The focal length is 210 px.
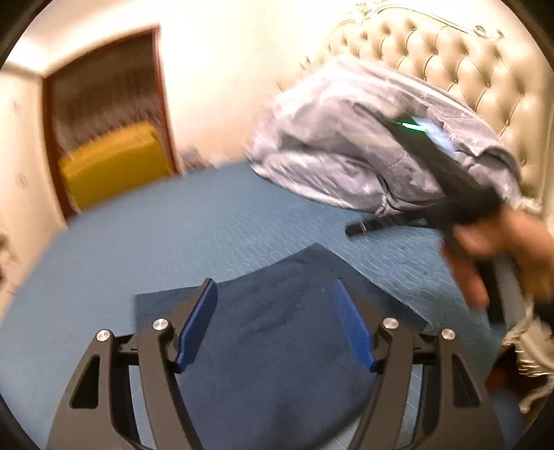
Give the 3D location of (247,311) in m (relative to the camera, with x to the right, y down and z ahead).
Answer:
(-0.036, 0.107, 0.265)

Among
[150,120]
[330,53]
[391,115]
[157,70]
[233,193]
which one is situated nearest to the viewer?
[391,115]

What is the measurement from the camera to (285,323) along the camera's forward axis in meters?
0.243

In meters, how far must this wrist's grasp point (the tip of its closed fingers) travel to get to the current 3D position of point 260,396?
0.140

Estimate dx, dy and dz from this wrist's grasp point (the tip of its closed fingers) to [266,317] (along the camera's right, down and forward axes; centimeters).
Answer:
(-1.1, 7.6, 12.5)

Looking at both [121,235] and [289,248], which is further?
[121,235]

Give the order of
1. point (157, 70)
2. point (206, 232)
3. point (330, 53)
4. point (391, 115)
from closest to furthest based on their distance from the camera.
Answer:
point (391, 115), point (206, 232), point (330, 53), point (157, 70)

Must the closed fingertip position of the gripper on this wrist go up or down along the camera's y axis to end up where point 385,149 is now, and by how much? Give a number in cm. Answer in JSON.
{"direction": "up", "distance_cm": 22.6}

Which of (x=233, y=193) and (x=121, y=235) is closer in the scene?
(x=121, y=235)

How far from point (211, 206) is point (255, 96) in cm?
186.0

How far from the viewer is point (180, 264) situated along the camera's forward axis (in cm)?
43.0

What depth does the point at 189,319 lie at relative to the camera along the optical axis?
8.3 centimetres

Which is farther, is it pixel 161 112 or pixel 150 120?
pixel 150 120

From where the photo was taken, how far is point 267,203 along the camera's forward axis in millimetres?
706

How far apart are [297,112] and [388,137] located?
13.39 inches

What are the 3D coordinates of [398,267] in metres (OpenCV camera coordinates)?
(0.230, 0.069, 0.347)

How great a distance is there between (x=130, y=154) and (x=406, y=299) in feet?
5.566

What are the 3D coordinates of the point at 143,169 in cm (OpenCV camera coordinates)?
(-98.7, -45.8, 135.6)

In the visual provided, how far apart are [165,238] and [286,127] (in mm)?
548

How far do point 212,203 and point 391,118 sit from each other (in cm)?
64.4

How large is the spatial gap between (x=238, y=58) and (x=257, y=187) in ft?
6.165

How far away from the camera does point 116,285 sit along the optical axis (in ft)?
1.210

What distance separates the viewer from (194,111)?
1891 mm

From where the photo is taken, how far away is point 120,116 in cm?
249.1

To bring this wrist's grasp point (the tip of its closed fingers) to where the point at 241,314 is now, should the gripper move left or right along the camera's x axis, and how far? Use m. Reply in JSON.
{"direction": "left", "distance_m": 0.043}

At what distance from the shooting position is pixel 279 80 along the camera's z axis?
193.0 cm

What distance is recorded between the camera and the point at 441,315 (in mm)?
229
